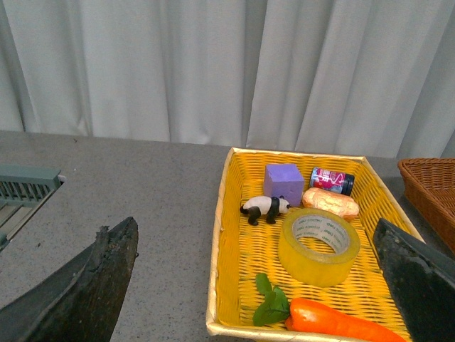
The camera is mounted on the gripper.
### What does the tape near (x=323, y=270) measure across? Give it in inches.
About 4.0 in.

### Which one is closer to the lens, the tape near (x=323, y=270) or the dark brown woven wicker basket near (x=429, y=177), in this image?
The tape.

